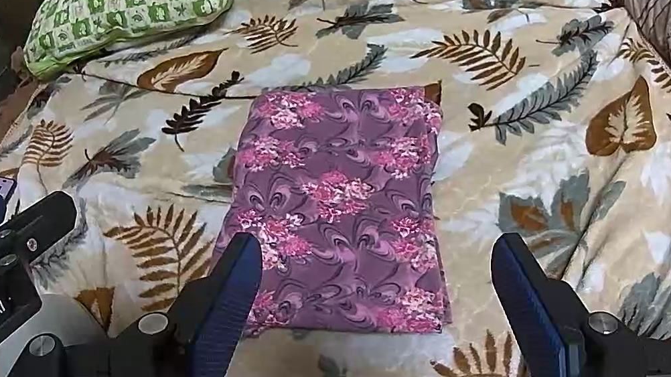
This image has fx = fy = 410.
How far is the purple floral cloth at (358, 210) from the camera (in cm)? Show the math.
Real size ~ 20.1 cm
Endpoints: (227, 214), (431, 209)
Apparent size = sqrt((431 - 227)**2 + (214 - 209)**2) = 204 px
Depth = focal length * real size / apparent size = 410 * 20.1 / 204 = 40.4 cm
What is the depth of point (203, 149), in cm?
53.3
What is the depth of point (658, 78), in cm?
52.4
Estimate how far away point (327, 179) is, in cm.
41.8
